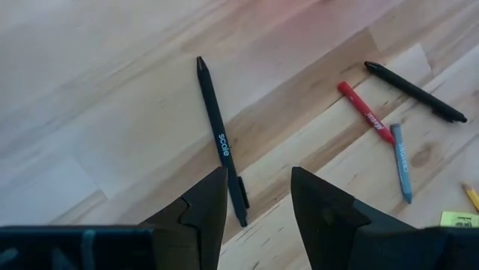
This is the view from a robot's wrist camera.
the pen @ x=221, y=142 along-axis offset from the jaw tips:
89 mm.
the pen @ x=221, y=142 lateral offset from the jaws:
Left: 26 mm.
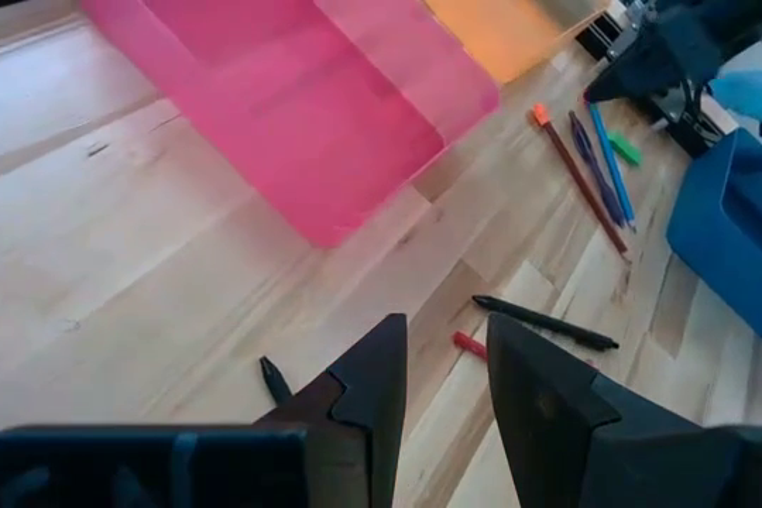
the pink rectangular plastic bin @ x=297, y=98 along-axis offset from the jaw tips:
266 mm.
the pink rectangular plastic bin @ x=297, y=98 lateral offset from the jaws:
Left: 98 mm.
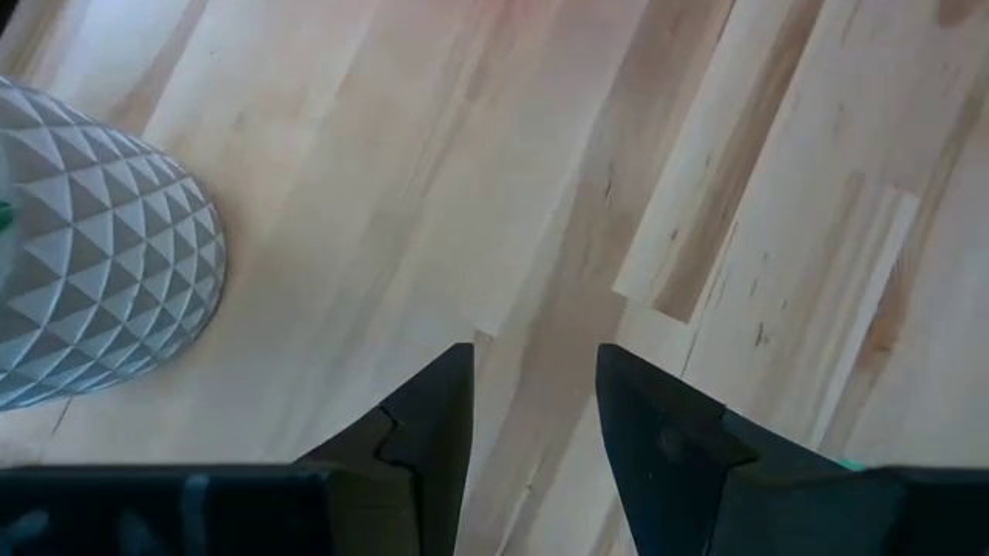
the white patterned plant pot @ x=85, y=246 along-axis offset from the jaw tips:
67 mm.
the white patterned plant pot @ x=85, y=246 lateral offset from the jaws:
Left: 152 mm.
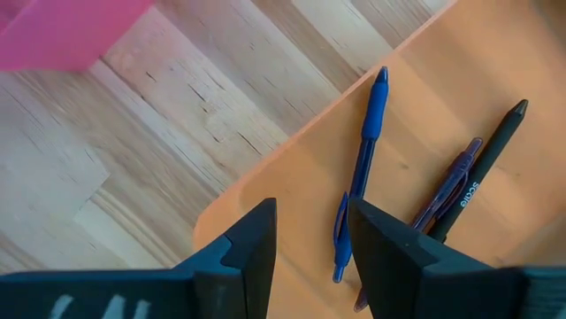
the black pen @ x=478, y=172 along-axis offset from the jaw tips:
84 mm.
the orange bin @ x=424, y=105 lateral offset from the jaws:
Right: 81 mm.
